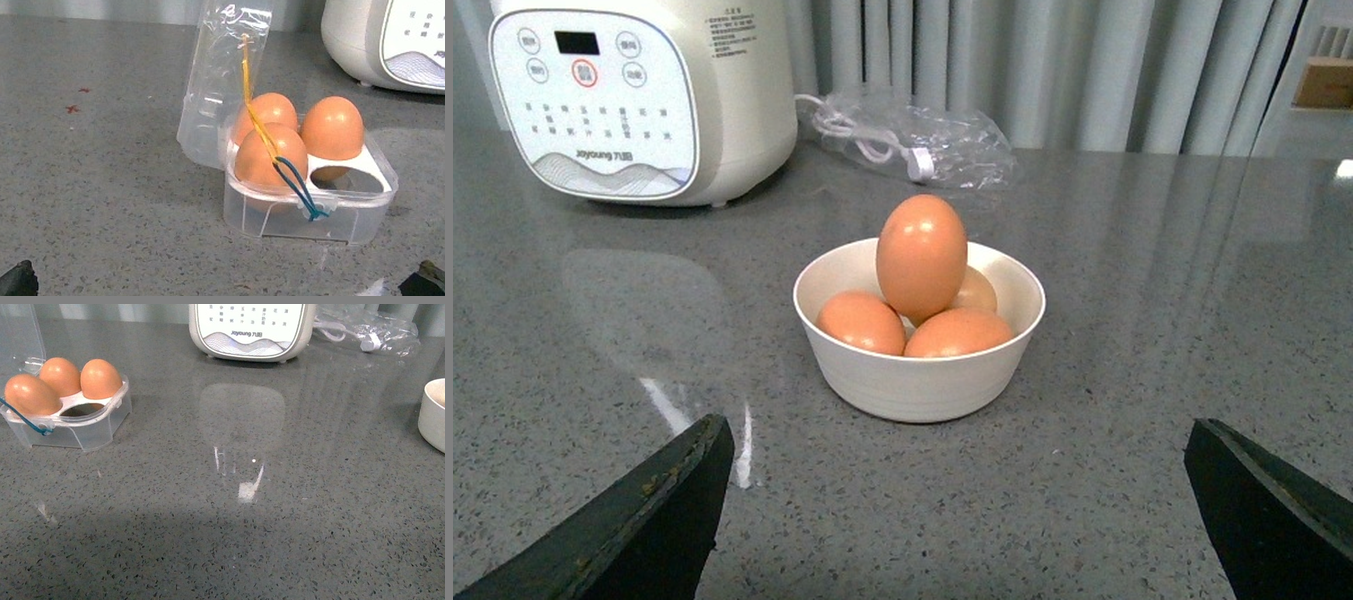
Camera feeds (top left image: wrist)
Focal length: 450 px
> Should the hand be moved left or right to match up with the white appliance at (435, 0)?
a) left
b) right
b
> From the jaws, how far left or right is the box at (307, 217)?
a) right: 6.2 centimetres
b) left: 6.2 centimetres
a
> Advance the TCP 6 centimetres along its approach direction: would it remain short of the box at (307, 217)?
a) No
b) Yes
b
> How far ahead of the fingertips, along the gripper's axis, is the white appliance at (435, 0)?
a) 9.0 centimetres
b) 36.0 centimetres
c) 18.1 centimetres
b
